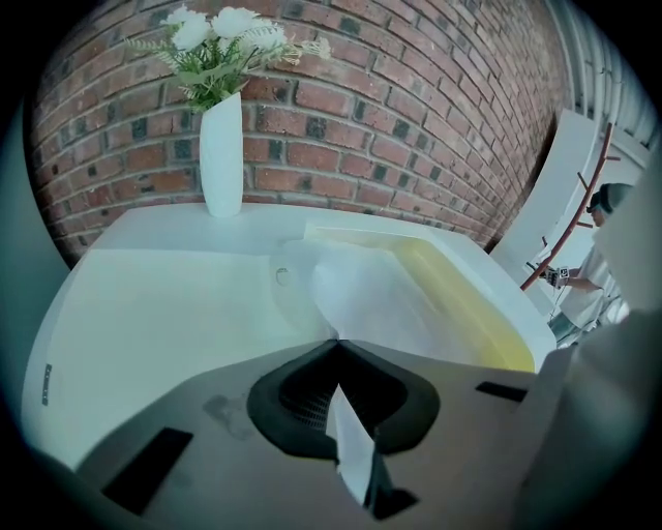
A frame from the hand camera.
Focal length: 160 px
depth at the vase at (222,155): 17.7 cm
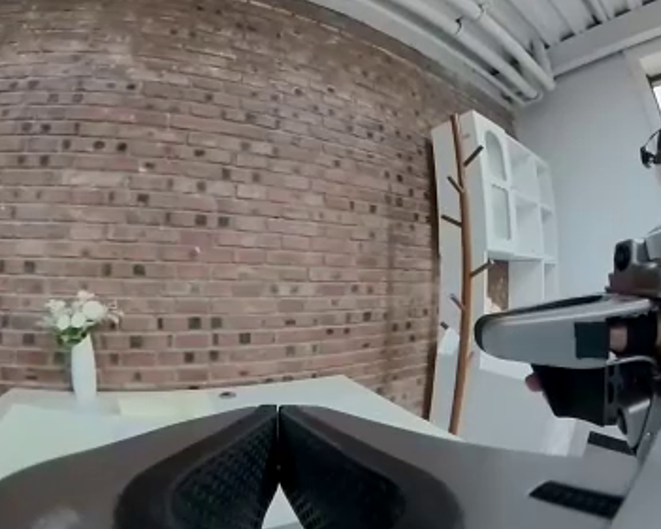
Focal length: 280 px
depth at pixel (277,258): 102.1 cm
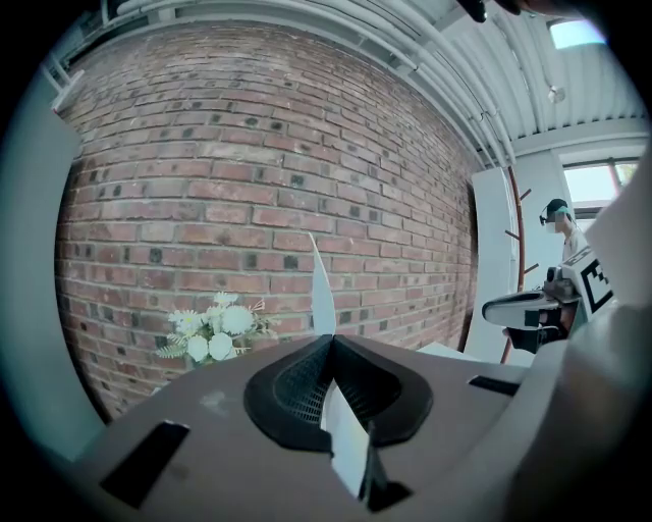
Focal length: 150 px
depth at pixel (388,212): 55.3 cm
